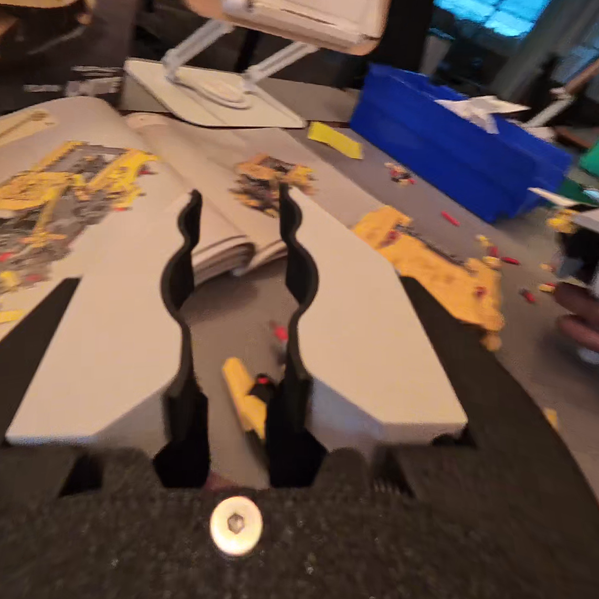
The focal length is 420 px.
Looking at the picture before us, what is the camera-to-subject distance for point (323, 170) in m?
0.495

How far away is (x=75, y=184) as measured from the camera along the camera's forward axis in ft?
0.807

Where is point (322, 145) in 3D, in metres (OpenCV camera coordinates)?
(0.030, -0.216, 0.561)

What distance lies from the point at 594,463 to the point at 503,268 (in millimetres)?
236

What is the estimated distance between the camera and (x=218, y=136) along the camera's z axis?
43.6 cm

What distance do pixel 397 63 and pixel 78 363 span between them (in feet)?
5.553

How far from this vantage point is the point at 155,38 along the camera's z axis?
2.297 m

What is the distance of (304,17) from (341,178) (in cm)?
18.4

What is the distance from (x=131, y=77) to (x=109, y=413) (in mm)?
517

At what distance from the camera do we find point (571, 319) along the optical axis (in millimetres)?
393

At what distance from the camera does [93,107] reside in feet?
0.957

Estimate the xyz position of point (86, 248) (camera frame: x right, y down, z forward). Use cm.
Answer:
(-12.1, -3.0, 22.4)

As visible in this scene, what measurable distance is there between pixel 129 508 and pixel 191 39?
51.3 centimetres

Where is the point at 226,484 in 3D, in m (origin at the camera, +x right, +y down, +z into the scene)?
(-0.033, 0.077, 0.196)

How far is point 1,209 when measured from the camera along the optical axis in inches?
8.84

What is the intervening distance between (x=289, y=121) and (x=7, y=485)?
1.924 feet

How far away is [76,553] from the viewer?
0.050m

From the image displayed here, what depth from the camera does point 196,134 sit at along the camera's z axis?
399 mm
